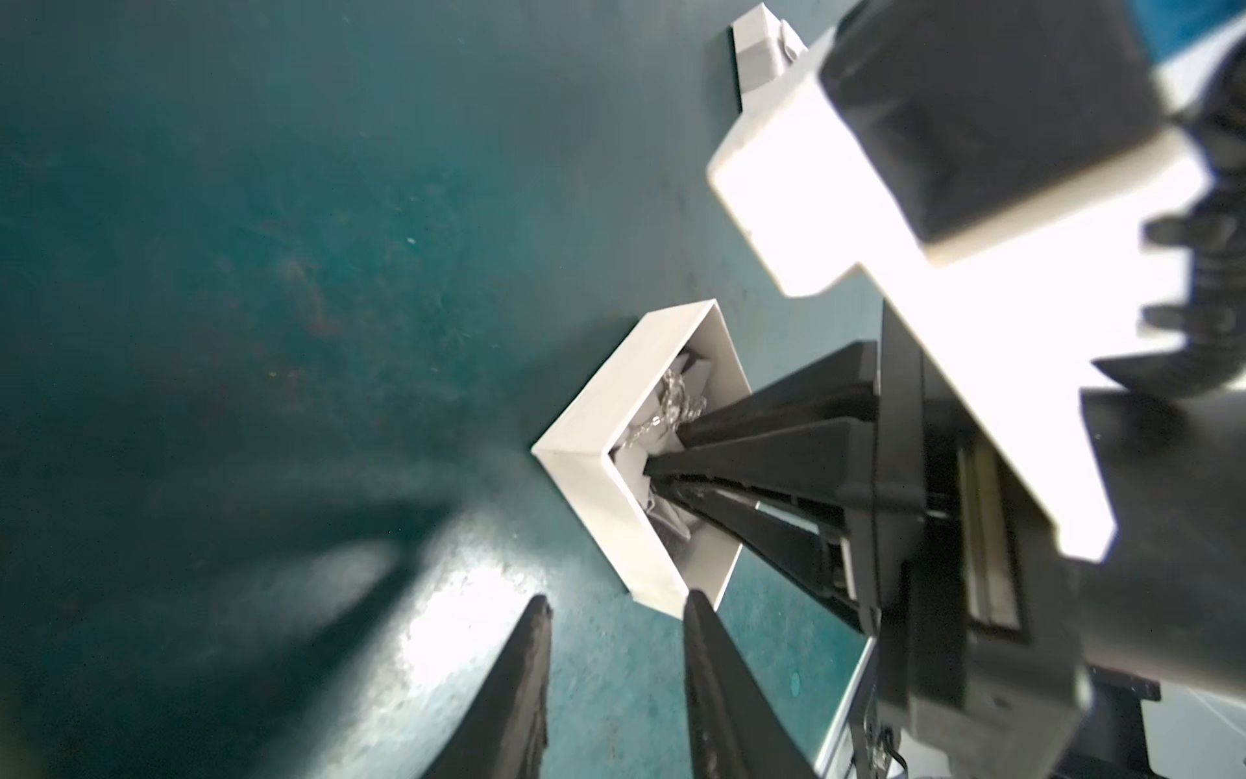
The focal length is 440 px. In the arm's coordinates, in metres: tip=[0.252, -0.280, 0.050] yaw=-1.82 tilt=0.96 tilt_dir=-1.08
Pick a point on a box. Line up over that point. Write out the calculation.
Box: at (573, 447)
Spot straight below the gripper: (509, 579)
Error right in the image ≈ 0.008 m
Error up in the image ≈ 0.035 m
Image right, in the arm's axes = (cos(yaw), sin(yaw)) = (cos(-1.82), sin(-1.82)) = (-0.247, -0.969)
Image up, in the arm's axes = (-sin(yaw), cos(yaw)) = (0.969, -0.247)
Move = error right × image right + error up × image up = 0.008 × (-0.247, -0.969) + 0.035 × (0.969, -0.247) = (0.032, -0.016) m
Target = tip + move = (0.252, -0.280) + (0.032, -0.016) = (0.284, -0.296) m
Distance to move = √(0.032² + (-0.016)²) = 0.036 m
Lined up already (within 0.02 m)? 0.036 ≥ 0.02, so no
